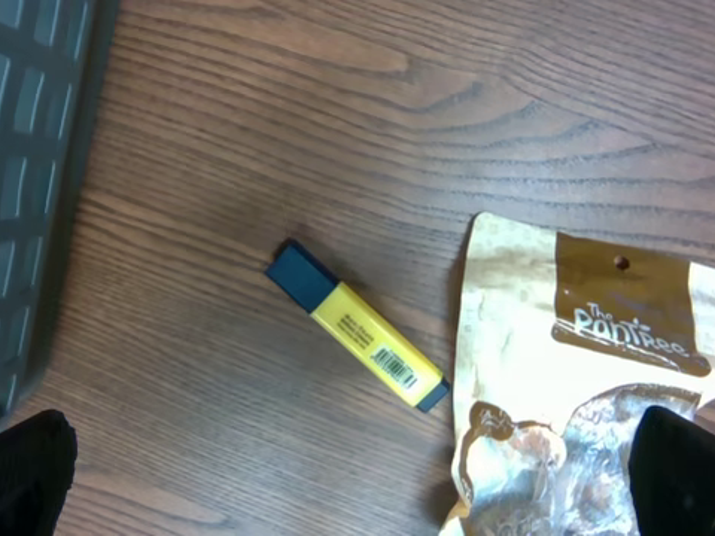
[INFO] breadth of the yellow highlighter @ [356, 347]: 1.0 inches.
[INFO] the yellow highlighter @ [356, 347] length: 4.6 inches.
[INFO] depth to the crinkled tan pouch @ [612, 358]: 8.8 inches.
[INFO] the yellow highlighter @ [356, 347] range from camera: 10.1 inches.
